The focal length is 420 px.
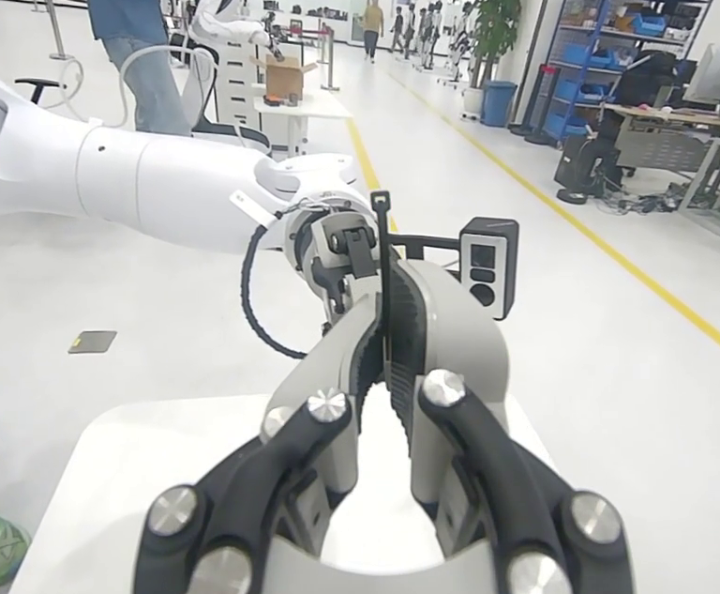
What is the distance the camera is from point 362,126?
4.438 metres

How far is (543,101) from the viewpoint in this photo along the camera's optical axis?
452.5 centimetres

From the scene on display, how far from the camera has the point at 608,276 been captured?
2360 millimetres

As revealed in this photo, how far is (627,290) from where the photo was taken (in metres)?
2.261

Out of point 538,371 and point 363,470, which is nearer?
point 363,470

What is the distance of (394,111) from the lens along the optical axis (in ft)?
16.802

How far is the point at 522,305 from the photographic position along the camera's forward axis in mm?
2047

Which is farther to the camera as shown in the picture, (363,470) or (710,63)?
(710,63)

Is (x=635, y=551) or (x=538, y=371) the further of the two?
(x=538, y=371)

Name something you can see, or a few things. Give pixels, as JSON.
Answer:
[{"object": "zip tie", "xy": [382, 237]}]

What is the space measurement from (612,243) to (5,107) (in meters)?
3.140

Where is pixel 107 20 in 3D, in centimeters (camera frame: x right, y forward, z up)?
(-104.1, 177.9, 115.1)

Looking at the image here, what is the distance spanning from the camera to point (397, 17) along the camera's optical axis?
627.0 centimetres

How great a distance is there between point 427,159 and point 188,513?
13.180ft

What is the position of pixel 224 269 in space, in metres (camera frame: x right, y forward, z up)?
(-0.654, 2.086, 0.136)

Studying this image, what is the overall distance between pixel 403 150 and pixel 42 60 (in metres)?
3.794

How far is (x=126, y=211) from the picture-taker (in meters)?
0.375

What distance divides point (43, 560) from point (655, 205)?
4.167 m
